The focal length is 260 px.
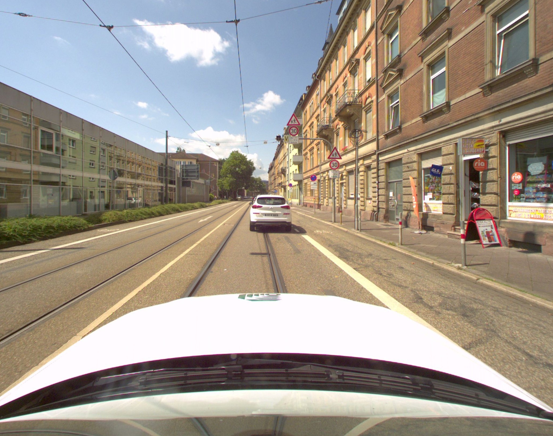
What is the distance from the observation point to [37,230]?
28.6 ft

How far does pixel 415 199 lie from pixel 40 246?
1371 centimetres

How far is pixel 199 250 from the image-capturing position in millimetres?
7183

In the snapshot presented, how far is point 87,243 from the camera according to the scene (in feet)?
26.6

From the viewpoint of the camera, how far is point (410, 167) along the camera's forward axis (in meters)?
12.3

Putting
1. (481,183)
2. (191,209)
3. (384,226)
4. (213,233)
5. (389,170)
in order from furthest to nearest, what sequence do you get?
(191,209) → (389,170) → (384,226) → (213,233) → (481,183)

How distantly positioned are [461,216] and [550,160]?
3.20 meters

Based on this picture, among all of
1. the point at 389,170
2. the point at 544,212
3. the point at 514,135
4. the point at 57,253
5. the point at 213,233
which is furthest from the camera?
the point at 389,170

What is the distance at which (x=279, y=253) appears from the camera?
23.6 feet

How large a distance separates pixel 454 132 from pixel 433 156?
5.07 feet

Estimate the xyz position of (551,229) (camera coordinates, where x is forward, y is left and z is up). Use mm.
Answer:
(6889, -6560, -231)

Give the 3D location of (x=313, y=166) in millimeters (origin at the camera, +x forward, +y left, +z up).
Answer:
(31934, -4432, 6311)

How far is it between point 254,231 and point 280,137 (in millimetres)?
6430

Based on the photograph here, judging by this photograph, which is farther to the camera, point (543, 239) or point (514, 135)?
point (514, 135)

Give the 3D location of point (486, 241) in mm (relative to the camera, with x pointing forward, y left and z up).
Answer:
(8109, -5990, -609)

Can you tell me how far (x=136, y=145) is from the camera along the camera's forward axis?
26311 mm

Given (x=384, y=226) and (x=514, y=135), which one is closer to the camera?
(x=514, y=135)

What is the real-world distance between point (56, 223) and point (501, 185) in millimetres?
15426

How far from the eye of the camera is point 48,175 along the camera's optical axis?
15340 mm

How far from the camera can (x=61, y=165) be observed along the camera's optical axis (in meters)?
15.7

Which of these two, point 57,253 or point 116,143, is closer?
point 57,253

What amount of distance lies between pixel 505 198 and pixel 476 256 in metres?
2.68

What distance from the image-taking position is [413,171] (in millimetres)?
12096
